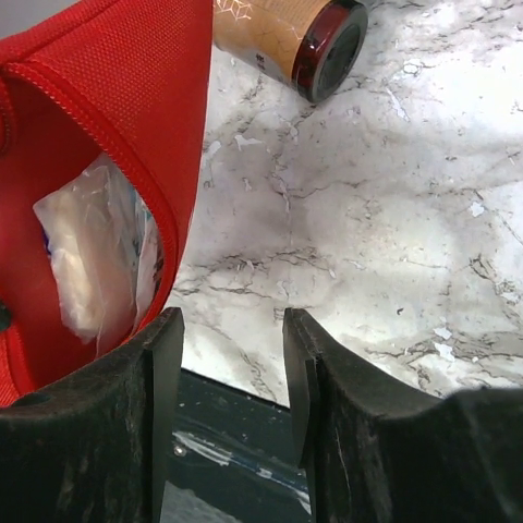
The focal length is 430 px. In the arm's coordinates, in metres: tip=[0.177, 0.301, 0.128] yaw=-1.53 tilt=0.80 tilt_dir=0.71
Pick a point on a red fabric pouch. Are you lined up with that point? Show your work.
Red fabric pouch: pixel (4, 124)
Spot straight below the gripper: (343, 248)
Error right in the picture ~ -0.047 m
Error up in the picture ~ 0.063 m
Picture right, in the arm's axes = (cos(yaw), sin(yaw)) = (cos(-1.53), sin(-1.53)) = (0.041, -0.999)
Picture up, in the arm's axes = (-sin(yaw), cos(yaw)) = (0.999, 0.041)
Move = error right * picture right + error up * picture up = -0.047 * (0.041, -0.999) + 0.063 * (0.999, 0.041) = (0.061, 0.050) m
Target = tip + move = (0.177, 0.301) + (0.061, 0.050) = (0.238, 0.351) m
Length of the move = sqrt(0.061**2 + 0.050**2) = 0.079 m
Lined up (within 0.02 m)? 0.079 >= 0.02, so no
